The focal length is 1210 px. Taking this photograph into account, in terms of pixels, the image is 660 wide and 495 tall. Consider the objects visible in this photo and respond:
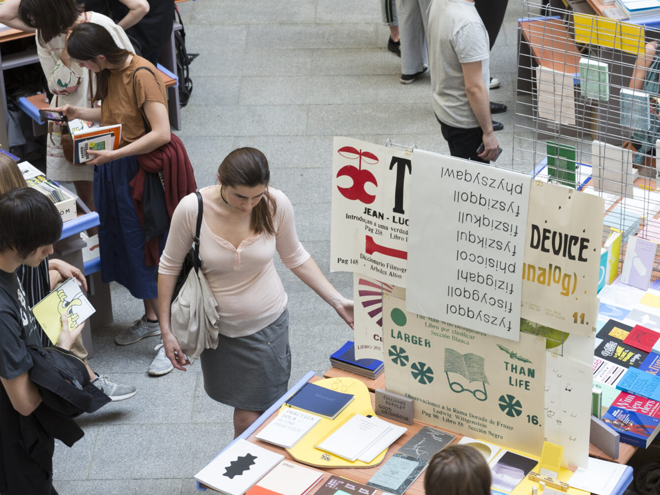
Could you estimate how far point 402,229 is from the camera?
3856 millimetres

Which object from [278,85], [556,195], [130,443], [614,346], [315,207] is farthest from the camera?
[278,85]

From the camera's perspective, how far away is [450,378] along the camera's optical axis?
13.0 feet

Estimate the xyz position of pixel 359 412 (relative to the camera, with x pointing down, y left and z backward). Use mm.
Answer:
(578, -105, -4231)

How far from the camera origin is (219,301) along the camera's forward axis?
437 cm

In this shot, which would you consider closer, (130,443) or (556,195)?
(556,195)

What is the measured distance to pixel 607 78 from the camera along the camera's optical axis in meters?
4.66

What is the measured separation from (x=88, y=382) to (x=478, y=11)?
4130 mm

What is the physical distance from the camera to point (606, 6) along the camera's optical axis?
23.6 feet

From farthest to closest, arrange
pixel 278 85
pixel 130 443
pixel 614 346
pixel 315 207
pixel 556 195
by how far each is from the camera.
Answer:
1. pixel 278 85
2. pixel 315 207
3. pixel 130 443
4. pixel 614 346
5. pixel 556 195

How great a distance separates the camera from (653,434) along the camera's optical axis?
4044 millimetres

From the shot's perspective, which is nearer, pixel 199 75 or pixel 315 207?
pixel 315 207

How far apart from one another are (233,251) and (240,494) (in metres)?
0.88

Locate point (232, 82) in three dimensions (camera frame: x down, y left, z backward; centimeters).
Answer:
(-111, 66, -832)

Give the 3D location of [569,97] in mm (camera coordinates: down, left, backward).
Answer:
(-600, -957, -4804)

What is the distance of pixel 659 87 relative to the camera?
5339 mm

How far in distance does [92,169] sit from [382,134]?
7.61 ft

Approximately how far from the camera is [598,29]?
17.5ft

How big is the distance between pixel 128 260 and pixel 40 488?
192cm

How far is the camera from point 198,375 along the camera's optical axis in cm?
571

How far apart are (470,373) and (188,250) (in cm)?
111

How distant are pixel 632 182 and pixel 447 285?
1.40 meters

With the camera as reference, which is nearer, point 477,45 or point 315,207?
point 477,45
